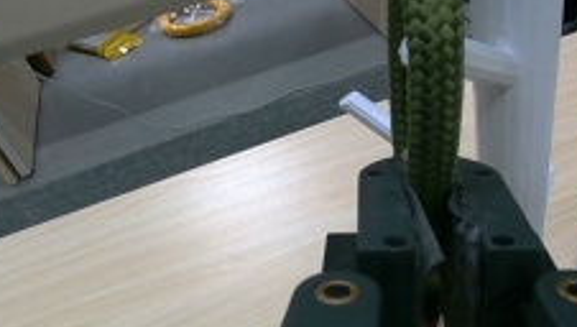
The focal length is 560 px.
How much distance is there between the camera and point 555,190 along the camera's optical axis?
334 mm

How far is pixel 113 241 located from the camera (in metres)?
0.40

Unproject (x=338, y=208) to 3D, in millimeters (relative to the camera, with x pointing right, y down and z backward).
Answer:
(34, 30, -371)

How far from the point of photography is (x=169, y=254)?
37.5 centimetres

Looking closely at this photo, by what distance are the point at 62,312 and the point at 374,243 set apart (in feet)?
1.06

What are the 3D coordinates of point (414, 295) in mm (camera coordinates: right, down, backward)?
(18, 19, -77)

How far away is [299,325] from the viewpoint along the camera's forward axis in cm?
6.5

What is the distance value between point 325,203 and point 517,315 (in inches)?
11.88

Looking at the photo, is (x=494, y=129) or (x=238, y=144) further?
(x=238, y=144)

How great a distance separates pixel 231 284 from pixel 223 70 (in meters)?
1.74

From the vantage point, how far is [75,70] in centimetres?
224.3

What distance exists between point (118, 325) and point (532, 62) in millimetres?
292

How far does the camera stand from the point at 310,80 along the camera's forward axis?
1.84 m

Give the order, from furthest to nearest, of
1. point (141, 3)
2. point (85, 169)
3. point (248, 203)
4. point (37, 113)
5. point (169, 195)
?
point (37, 113), point (85, 169), point (141, 3), point (169, 195), point (248, 203)

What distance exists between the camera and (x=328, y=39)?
2035 mm

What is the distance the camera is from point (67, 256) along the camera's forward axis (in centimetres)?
39.6

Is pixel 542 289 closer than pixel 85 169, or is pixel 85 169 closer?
pixel 542 289
